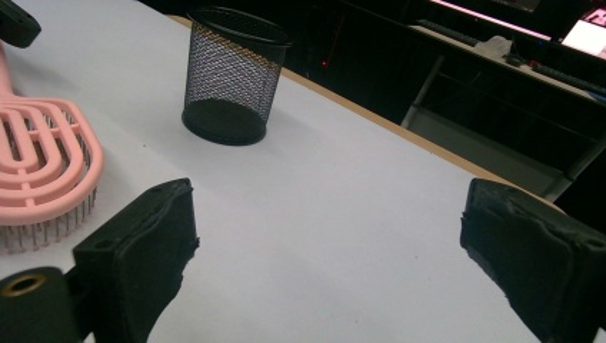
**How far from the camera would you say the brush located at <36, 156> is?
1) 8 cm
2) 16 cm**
2) 16 cm

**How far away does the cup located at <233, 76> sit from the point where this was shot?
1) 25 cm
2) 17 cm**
1) 25 cm

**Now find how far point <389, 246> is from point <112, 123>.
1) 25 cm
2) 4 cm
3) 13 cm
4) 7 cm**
1) 25 cm

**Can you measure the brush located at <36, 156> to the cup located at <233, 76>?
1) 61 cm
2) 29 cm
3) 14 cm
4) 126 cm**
3) 14 cm

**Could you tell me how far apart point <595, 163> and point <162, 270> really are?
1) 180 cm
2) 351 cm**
1) 180 cm

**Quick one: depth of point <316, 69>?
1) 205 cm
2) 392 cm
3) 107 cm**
1) 205 cm

